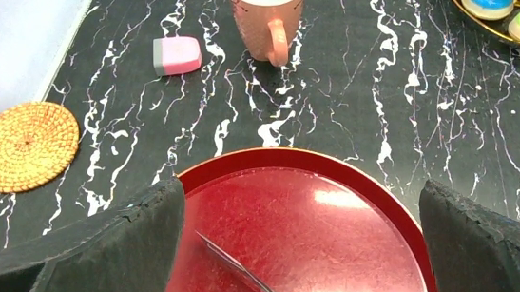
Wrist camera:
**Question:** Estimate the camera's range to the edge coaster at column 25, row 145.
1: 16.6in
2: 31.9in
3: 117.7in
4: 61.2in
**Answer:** 1

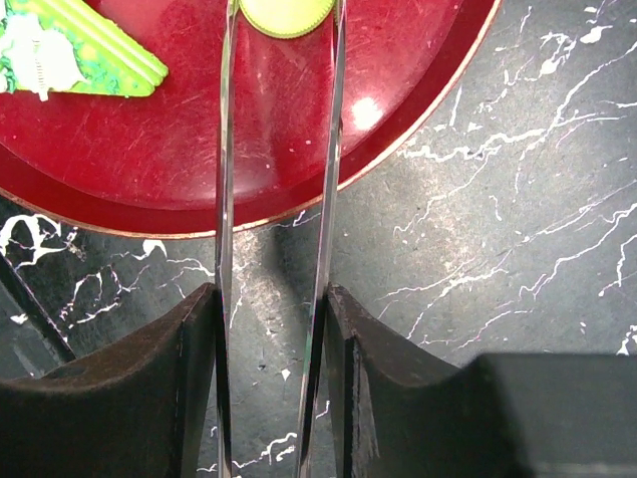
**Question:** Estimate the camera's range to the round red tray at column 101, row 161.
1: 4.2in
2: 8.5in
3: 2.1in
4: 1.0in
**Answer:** 2

